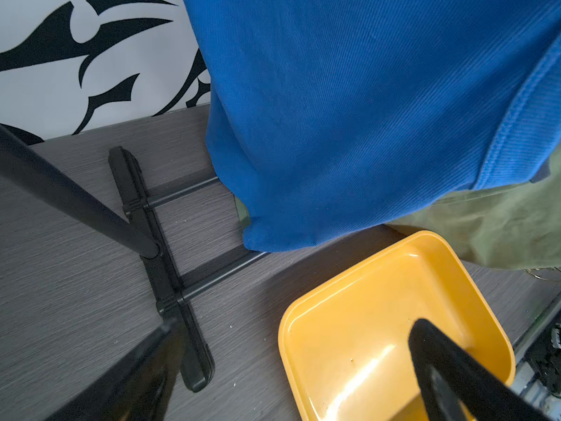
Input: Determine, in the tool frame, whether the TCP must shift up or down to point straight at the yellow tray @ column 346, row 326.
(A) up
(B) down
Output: B
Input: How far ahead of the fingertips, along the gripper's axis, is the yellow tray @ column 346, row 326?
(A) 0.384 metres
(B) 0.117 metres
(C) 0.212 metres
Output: C
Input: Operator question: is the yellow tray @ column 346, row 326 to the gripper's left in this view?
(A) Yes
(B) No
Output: B
